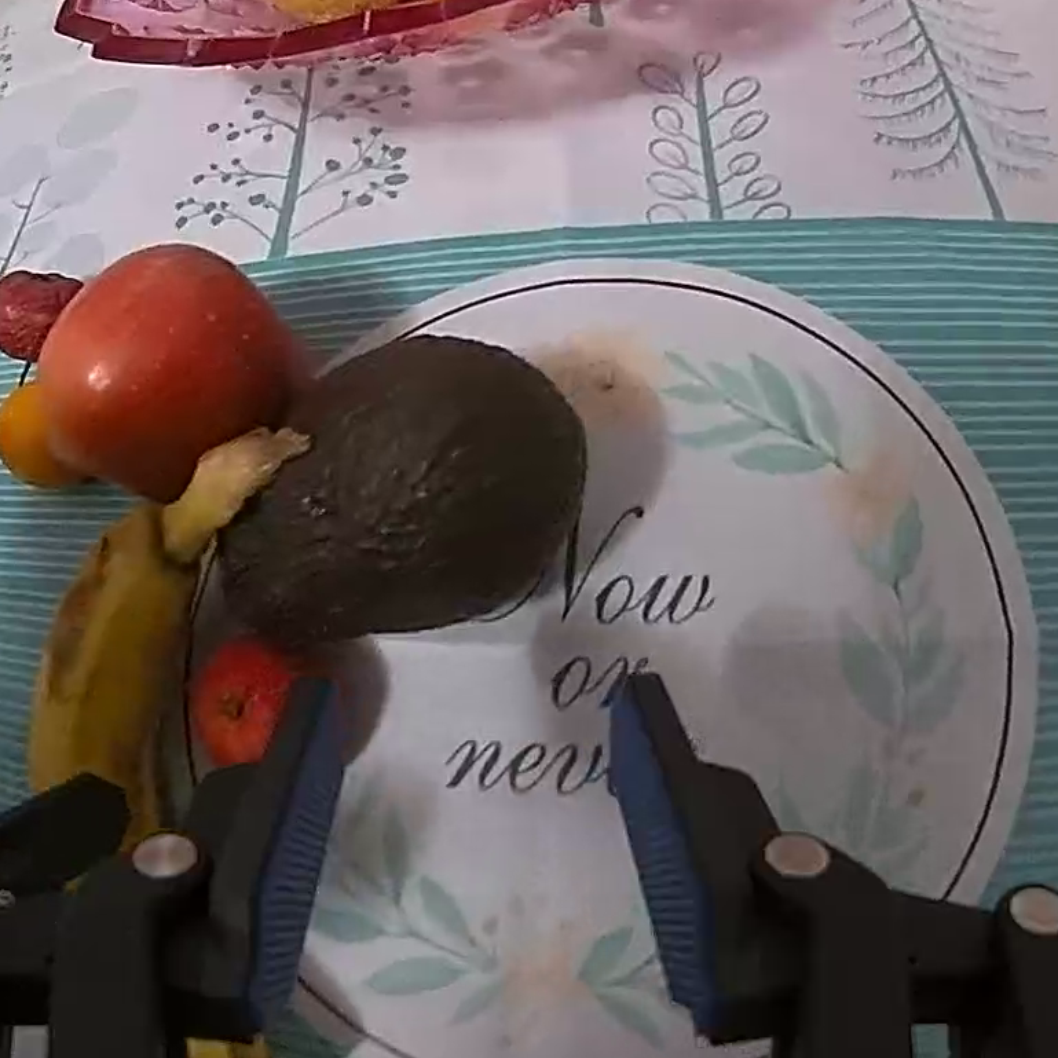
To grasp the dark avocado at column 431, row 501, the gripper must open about 6.4 cm.
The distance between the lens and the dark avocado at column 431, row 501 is 14.5 cm.
